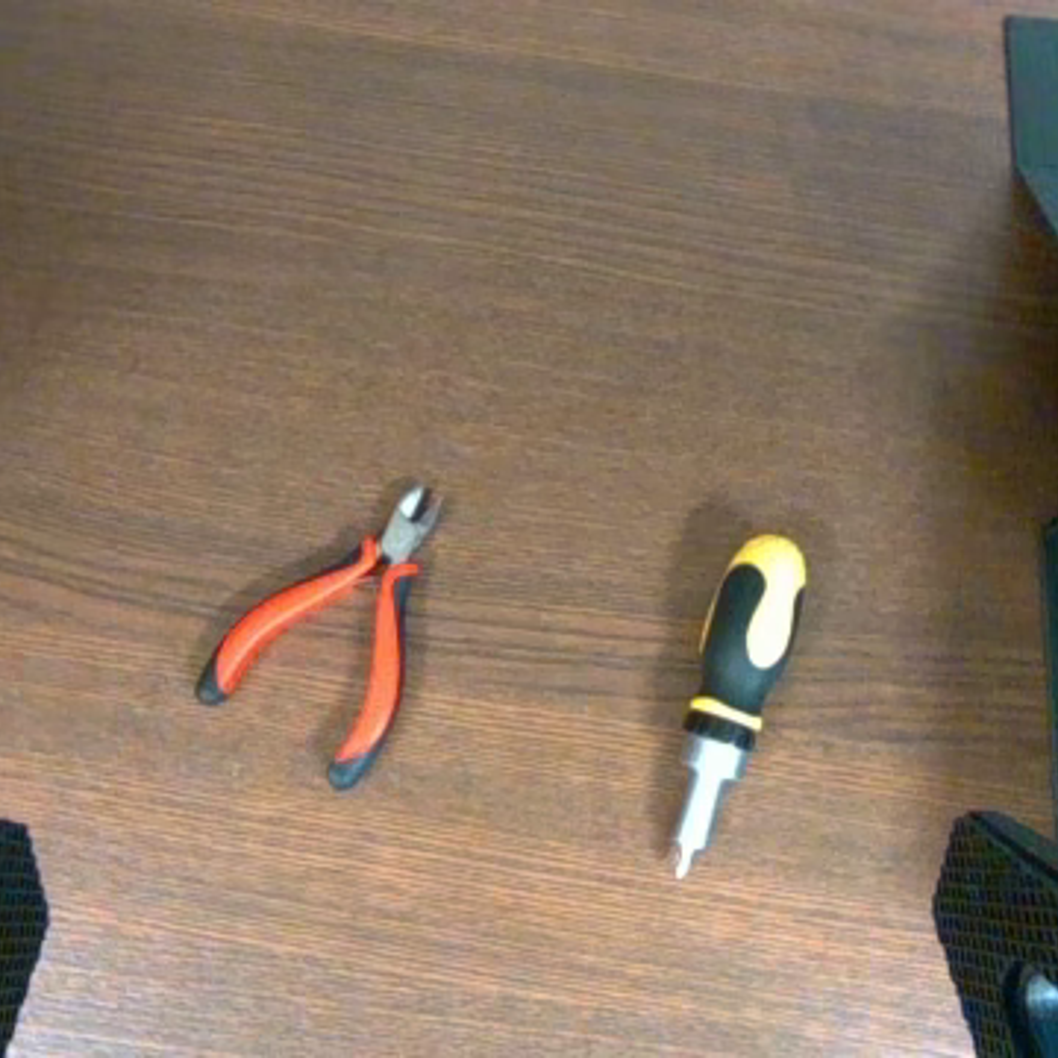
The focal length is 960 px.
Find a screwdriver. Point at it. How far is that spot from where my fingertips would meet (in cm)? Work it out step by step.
Where the fingertips would meet: pixel (484, 868), depth ≈ 9.5 cm
Screwdriver: pixel (750, 621), depth ≈ 32.1 cm
Forward = object depth − fingertip depth = 32.1 − 9.5 = 22.6 cm
Right of the fingertips ≈ 8.7 cm
Down from the fingertips ≈ -0.3 cm
Straight-line distance = √(forward² + right² + down²) = √(22.6² + 8.7² + (-0.3)²) = 24.2 cm
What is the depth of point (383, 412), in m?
0.373
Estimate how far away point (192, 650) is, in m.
0.346
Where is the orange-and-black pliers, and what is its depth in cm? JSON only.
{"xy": [386, 548], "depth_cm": 34.7}
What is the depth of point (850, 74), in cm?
42.0
